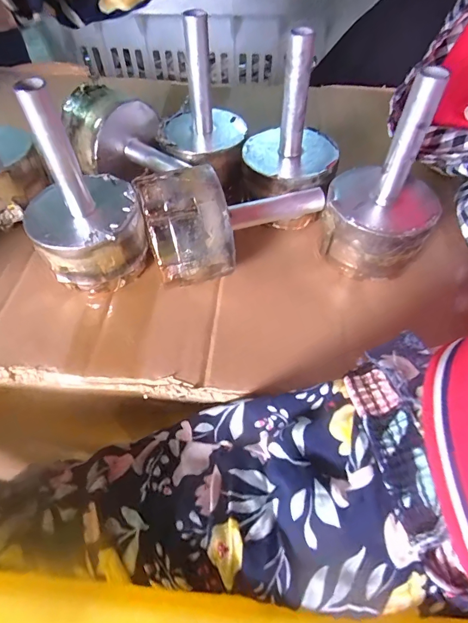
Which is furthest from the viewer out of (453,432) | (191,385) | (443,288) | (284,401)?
(443,288)

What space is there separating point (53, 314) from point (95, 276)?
0.119 feet

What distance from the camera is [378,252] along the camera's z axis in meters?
0.21

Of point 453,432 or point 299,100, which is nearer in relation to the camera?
point 453,432

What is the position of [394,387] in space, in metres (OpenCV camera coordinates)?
(0.062, 0.029, 0.145)

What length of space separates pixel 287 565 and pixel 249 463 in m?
0.04

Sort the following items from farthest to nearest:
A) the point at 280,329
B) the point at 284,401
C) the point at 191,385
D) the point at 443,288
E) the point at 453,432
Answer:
the point at 443,288, the point at 280,329, the point at 191,385, the point at 284,401, the point at 453,432

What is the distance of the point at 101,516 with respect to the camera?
6.76 inches

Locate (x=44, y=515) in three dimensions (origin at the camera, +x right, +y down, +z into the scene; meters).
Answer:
(-0.092, 0.099, 0.182)

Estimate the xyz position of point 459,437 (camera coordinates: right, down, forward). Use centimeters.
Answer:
(7.4, 4.2, 12.3)

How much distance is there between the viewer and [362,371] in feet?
0.54

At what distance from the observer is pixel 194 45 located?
216mm

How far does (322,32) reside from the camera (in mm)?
497

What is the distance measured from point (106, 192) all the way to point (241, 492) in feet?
0.59

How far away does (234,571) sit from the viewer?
0.462ft

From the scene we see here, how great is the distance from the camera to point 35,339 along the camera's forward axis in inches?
8.21

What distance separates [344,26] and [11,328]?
555mm

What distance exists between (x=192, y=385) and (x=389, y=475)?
99 mm

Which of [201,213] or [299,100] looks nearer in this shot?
[201,213]

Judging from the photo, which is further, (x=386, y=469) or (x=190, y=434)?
(x=190, y=434)

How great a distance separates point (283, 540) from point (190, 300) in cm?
12.8

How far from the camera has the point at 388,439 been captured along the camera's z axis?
5.40 inches

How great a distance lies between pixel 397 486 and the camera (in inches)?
5.15
